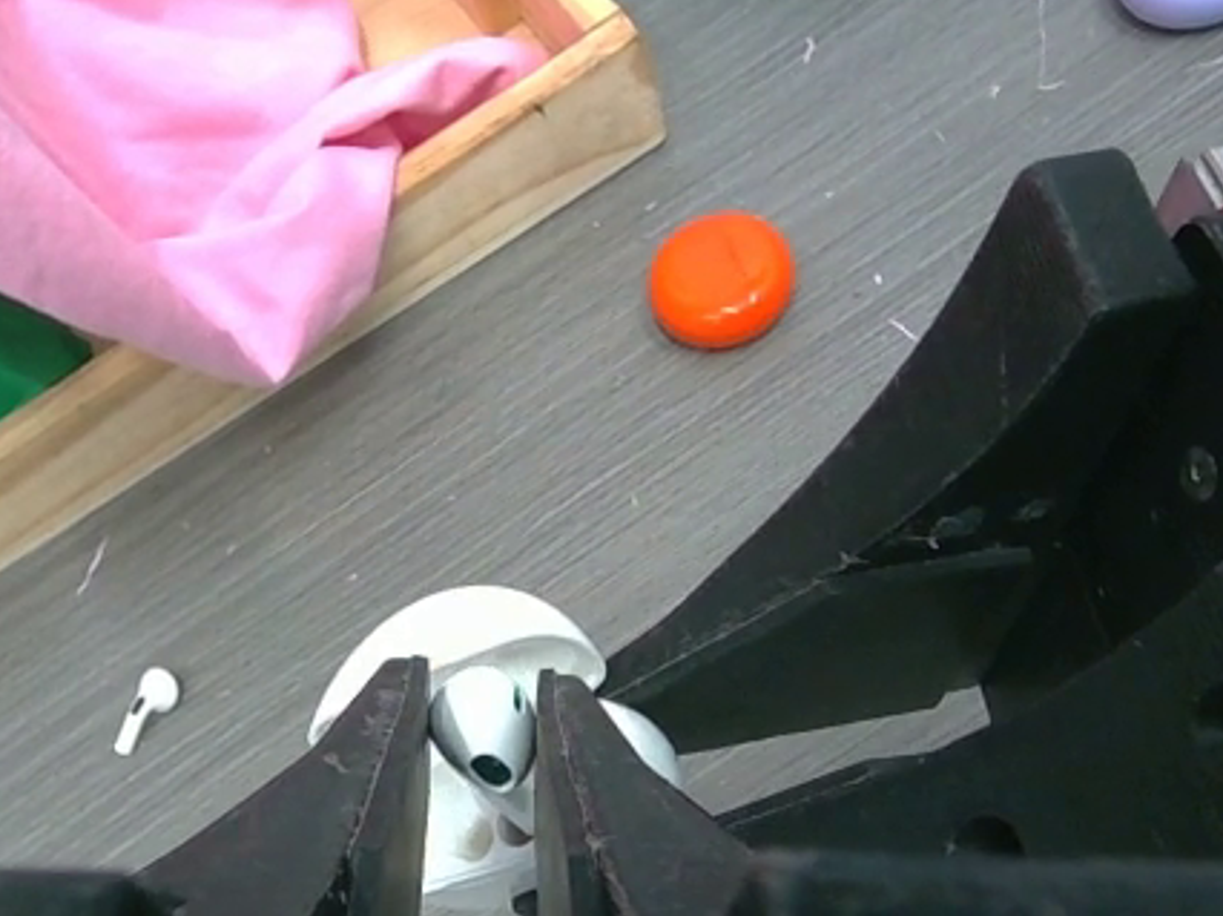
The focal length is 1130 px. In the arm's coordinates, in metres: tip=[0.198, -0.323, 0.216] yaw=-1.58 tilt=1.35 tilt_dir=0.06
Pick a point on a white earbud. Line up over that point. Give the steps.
White earbud: at (480, 719)
Where the gripper would land: (482, 699)
Error right in the image ≈ 0.000 m
Error up in the image ≈ -0.003 m
Image right, in the arm's axes = (cos(yaw), sin(yaw)) = (cos(-1.58), sin(-1.58)) = (-0.009, -1.000)
Image up, in the arm's axes = (-sin(yaw), cos(yaw)) = (1.000, -0.009)
Move = error right * image right + error up * image up = 0.000 * (-0.009, -1.000) + (-0.003) * (1.000, -0.009) = (-0.003, 0.000) m
Goal = tip + move = (0.198, -0.323) + (-0.003, 0.000) = (0.195, -0.323) m
Distance to move = sqrt((-0.003)^2 + 0.000^2) = 0.003 m
Lined up before the move (within 0.02 m)? 0.003 < 0.02, so yes
